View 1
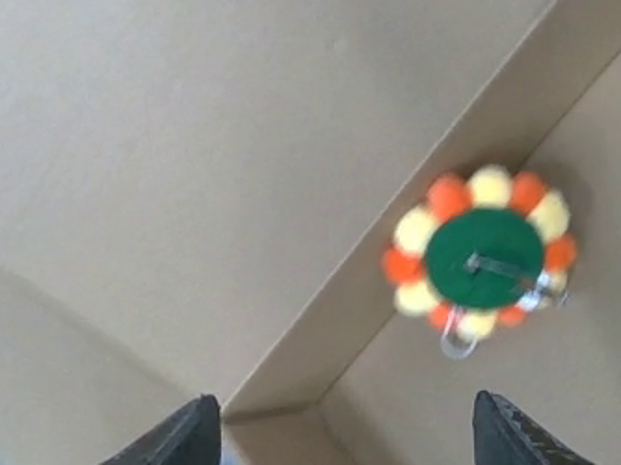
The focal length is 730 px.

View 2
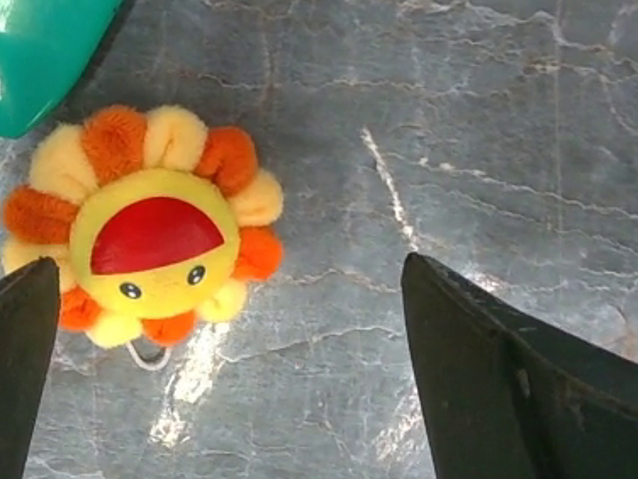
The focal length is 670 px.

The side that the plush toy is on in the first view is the right.
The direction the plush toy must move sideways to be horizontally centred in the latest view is right.
